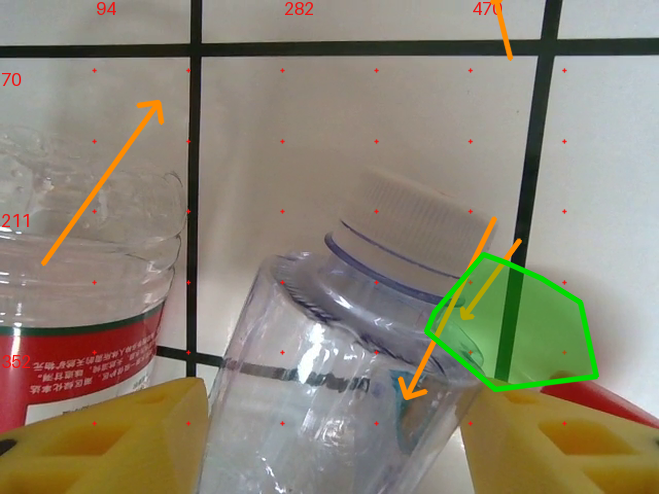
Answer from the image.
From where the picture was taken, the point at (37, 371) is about 8.2 cm away.
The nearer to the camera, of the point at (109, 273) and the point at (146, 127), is the point at (109, 273).
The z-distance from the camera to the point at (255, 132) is 12.3 cm.
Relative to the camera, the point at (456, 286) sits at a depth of 11.5 cm.
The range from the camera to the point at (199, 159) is 12.8 cm.
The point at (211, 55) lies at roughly 12.3 cm from the camera.
